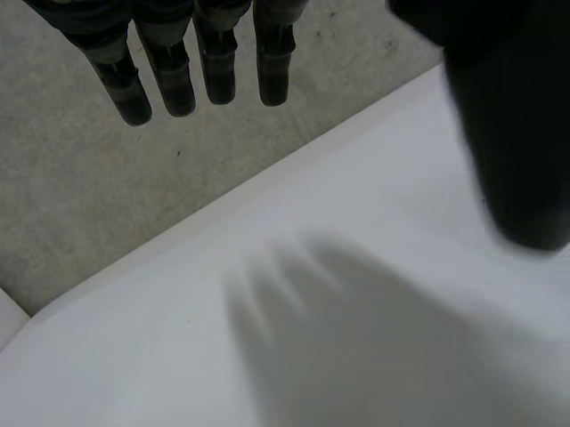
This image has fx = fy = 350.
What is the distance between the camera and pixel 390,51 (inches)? About 24.8 in
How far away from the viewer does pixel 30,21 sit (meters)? About 0.495 m
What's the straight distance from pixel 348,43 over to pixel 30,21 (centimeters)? About 48.8 cm
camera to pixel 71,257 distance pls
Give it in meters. About 0.586 m
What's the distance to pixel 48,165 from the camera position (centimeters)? About 54.5 cm
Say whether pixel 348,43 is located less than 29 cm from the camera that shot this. No
